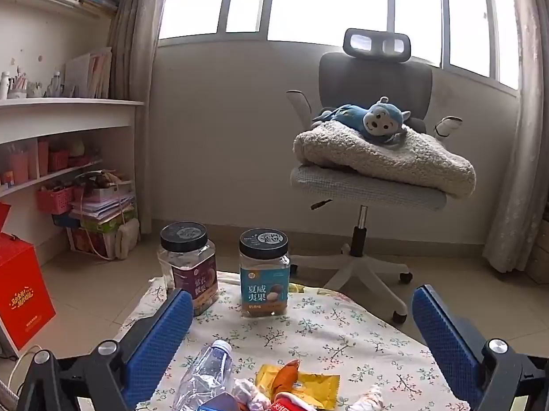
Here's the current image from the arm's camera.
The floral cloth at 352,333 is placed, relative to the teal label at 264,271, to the right in this shot.
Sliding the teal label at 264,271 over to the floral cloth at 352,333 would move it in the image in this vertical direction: down.
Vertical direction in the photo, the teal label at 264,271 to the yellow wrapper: down.
